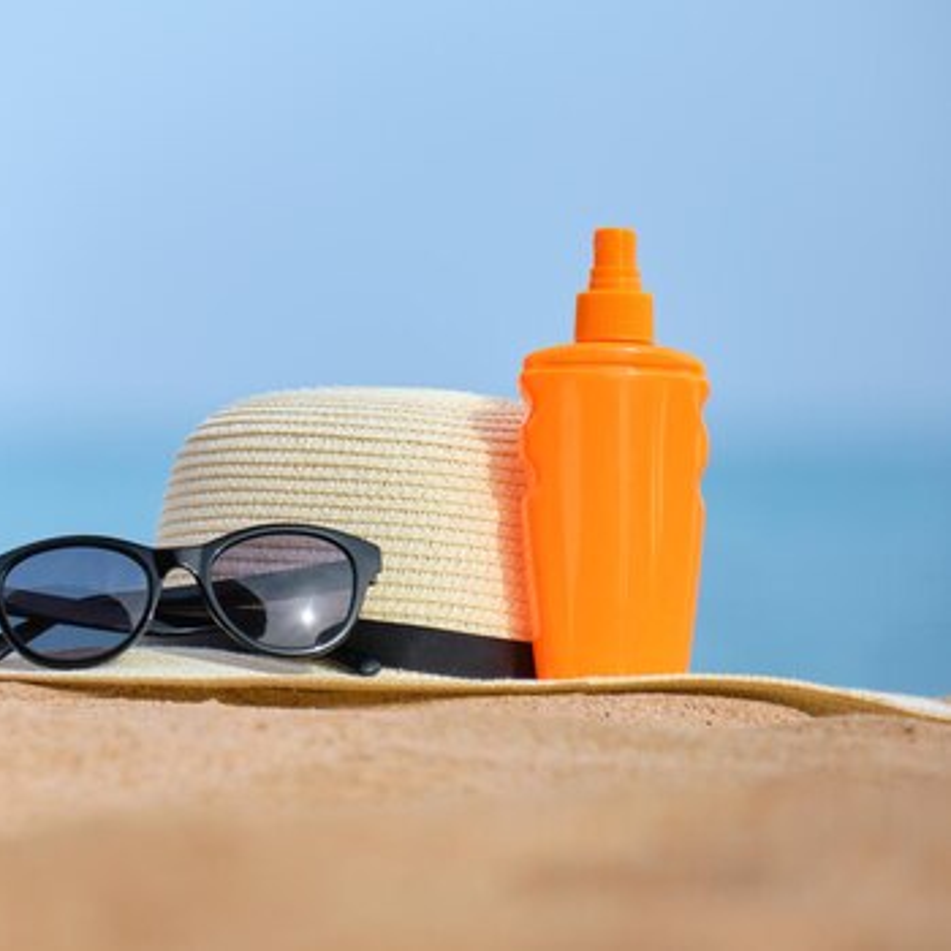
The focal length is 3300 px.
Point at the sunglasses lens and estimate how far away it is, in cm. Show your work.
Location: (74, 601)
Endpoints: (4, 609), (145, 596)
Span in pixels = √((145 - 4)² + (609 - 596)²) = 142 px
Physical span ≈ 5.5 cm
Distance from the camera = focal length · physical span / span in pixels = 3300 · 5.5 / 142 = 127.8 cm
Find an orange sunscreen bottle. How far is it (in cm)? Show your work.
Location: (612, 485)
Endpoints: (612, 229), (612, 669)
Span in pixels = 669 - 229 = 440 px
Physical span ≈ 16.9 cm
Distance from the camera = focal length · physical span / span in pixels = 3300 · 16.9 / 440 = 126.7 cm
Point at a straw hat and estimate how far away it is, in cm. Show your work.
Location: (384, 501)
Endpoints: (207, 419), (531, 604)
Span in pixels = √((531 - 207)² + (604 - 419)²) = 373 px
Physical span ≈ 14.8 cm
Distance from the camera = focal length · physical span / span in pixels = 3300 · 14.8 / 373 = 130.9 cm
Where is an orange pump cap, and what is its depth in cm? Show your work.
Location: (615, 294)
Endpoints: (615, 341), (618, 229)
Span in pixels = √((618 - 615)² + (341 - 229)²) = 112 px
Physical span ≈ 4.3 cm
Distance from the camera = focal length · physical span / span in pixels = 3300 · 4.3 / 112 = 126.7 cm
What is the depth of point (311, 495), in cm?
132.4
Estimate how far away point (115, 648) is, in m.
1.258
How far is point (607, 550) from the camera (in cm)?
126.1
